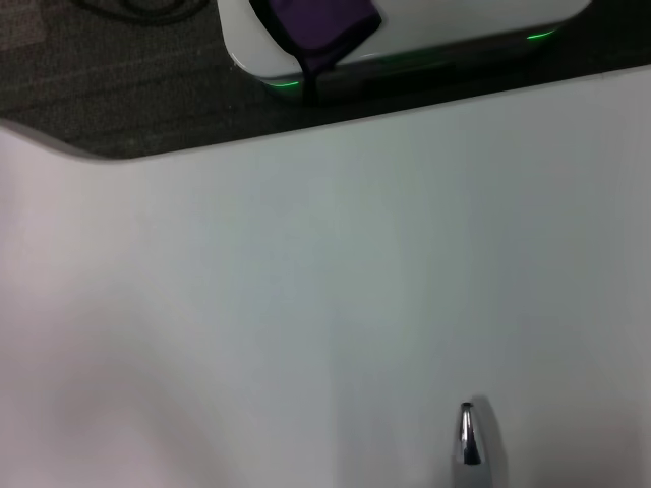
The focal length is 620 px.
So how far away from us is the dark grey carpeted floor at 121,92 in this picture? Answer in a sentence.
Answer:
From the viewpoint of this photo, the dark grey carpeted floor at 121,92 is 100.7 cm away.
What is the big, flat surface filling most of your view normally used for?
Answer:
Working at or putting things on
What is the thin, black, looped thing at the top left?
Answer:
A cable
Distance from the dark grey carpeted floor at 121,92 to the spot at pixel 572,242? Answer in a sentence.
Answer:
As the crow flies, the spot at pixel 572,242 to the dark grey carpeted floor at 121,92 is 94.7 cm.
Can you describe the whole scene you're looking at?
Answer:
A smooth, pale surface like a white tabletop fills most of the view, with a shiny metal tip poking in at the bottom. Beyond its edge is a dark carpeted floor with a coiled black cable at the top left. At the top there is also a white, rounded object with thin green glowing lines, and something purple with black edging lies on it.
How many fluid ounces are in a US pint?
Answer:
16
